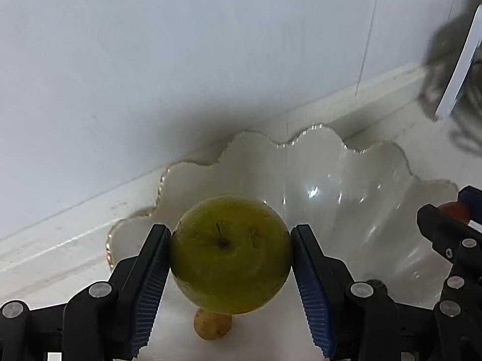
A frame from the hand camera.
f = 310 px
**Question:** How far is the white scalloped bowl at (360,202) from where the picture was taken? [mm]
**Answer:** 242 millimetres or so.

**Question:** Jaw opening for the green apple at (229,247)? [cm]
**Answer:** I'd estimate 4 centimetres.

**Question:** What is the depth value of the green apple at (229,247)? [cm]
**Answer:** Close to 10 centimetres.

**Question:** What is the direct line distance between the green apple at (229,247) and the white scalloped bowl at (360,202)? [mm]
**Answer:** 179 millimetres or so.

